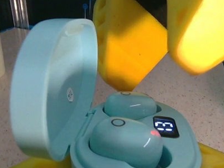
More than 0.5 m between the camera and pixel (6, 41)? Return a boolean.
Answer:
true
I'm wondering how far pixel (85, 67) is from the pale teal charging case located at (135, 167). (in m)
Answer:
0.051 m
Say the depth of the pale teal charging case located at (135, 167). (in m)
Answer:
0.056 m
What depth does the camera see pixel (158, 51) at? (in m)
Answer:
0.127 m
